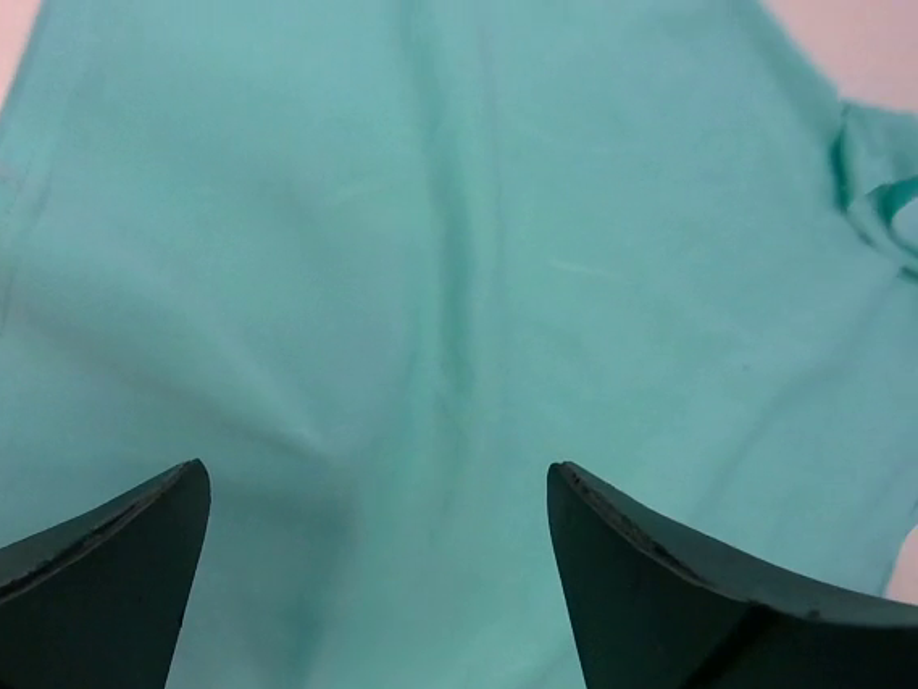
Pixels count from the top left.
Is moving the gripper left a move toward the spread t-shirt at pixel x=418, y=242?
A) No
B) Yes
A) No
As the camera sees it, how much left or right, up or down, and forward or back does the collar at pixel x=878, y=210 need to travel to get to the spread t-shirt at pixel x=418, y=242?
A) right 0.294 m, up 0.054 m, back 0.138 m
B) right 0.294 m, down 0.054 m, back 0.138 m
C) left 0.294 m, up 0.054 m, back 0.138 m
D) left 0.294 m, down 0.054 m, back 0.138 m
D) left 0.294 m, down 0.054 m, back 0.138 m
